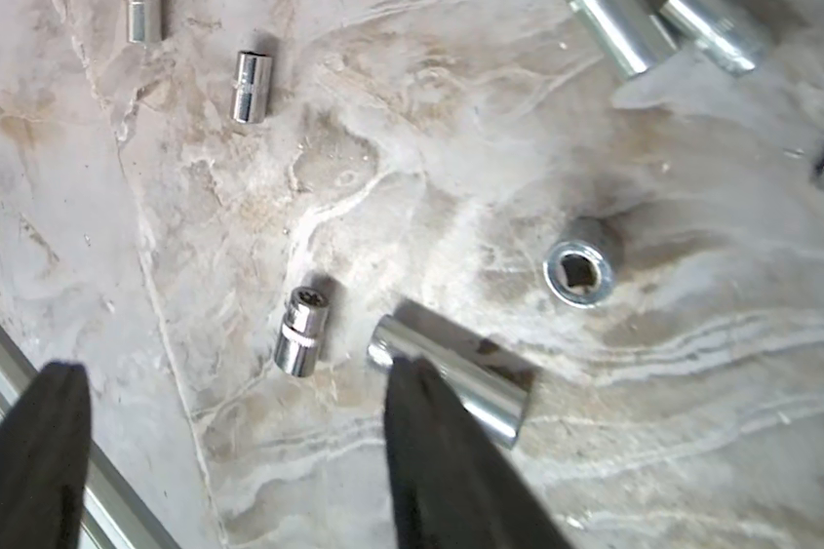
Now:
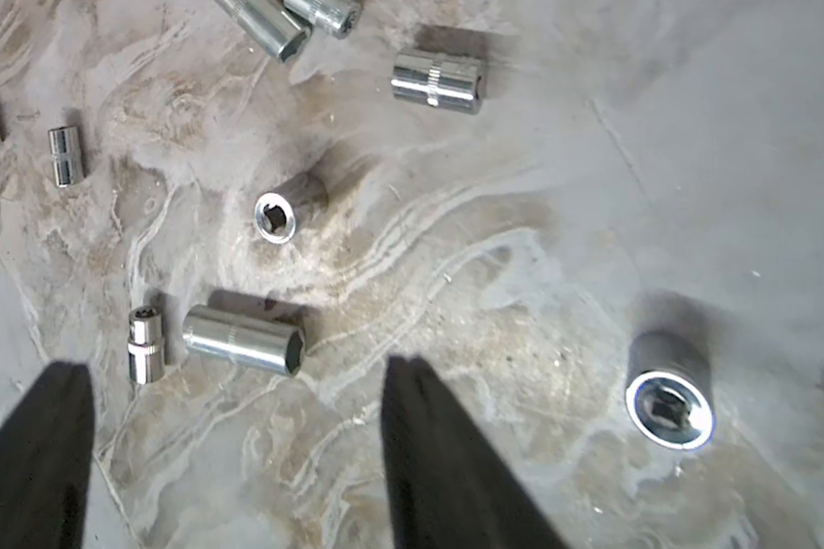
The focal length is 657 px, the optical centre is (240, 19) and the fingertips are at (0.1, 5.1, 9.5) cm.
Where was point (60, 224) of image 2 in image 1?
[214, 157]
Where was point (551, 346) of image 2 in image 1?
out of view
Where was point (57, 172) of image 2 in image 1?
[236, 101]
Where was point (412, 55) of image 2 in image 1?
out of view
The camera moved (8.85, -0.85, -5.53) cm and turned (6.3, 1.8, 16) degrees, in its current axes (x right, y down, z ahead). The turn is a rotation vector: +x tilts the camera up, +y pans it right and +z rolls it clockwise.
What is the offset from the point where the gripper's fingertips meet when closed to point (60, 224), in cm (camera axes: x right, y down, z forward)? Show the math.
Same point in image 1: (214, 157)
Lens distortion: small
Corrected for the turn = (214, 157) rotated by (-6.3, -1.8, -16) degrees = (243, 239)
Shift in x = 243 - 60 = 183 px
Pixels from centre = 243 - 240 = 3 px
Depth = (focal length · move right - pixels from centre · move ahead) / shift = (657 · 8.85 - 3 · (-5.53)) / 183 = (5814.45 - (-16.59)) / 183 = 5831.04 / 183 = 31.9 cm
Right of the camera ≈ -8.7 cm
Down from the camera ≈ 9.3 cm
Offset = (right, down, depth) - fingertips = (-8.7, 9.3, 31.9) - (0.1, 5.1, 9.5) = (-8.8, 4.2, 22.4) cm
Would closing now pinch that exact spot? no
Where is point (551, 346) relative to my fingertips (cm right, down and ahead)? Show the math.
Same point in image 1: out of view, so can't triangulate
Estimated depth ≈ 20.2 cm
Right of the camera ≈ 9.6 cm
Down from the camera ≈ 9.4 cm
Offset = (right, down, depth) - fingertips = (9.6, 9.4, 20.2) - (0.1, 5.1, 9.5) = (9.5, 4.3, 10.7) cm
Would closing now pinch that exact spot? no
